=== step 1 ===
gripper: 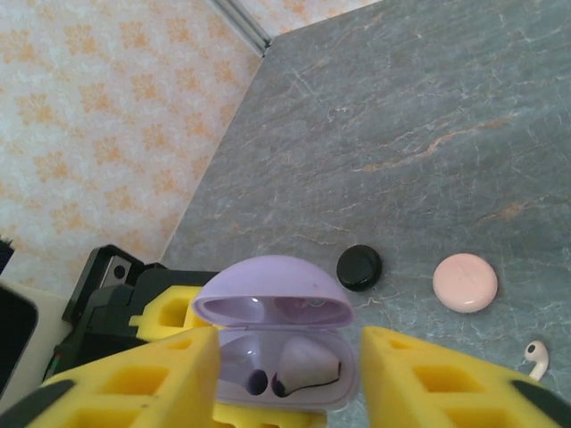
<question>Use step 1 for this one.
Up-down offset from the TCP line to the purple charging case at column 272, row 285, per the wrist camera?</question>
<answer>In the wrist camera image, the vertical offset of the purple charging case at column 272, row 285 from the gripper's pointing line is 0.5 inches up.</answer>
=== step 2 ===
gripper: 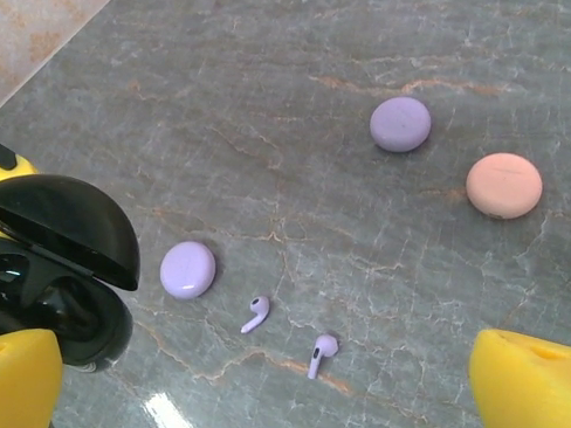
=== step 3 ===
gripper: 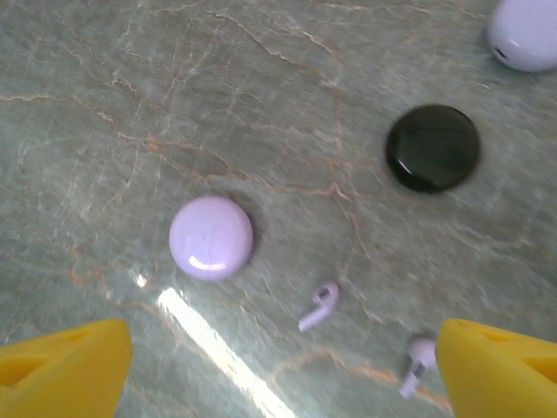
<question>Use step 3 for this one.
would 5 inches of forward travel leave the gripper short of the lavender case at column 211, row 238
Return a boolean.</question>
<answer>false</answer>
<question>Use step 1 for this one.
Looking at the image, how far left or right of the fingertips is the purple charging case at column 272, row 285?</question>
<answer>Compared with the fingertips, the purple charging case at column 272, row 285 sits off to the side by 0.2 inches to the left.</answer>
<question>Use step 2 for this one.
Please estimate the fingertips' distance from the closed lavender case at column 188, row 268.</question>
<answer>Straight-line range from the fingertips to the closed lavender case at column 188, row 268: 11.8 inches.</answer>
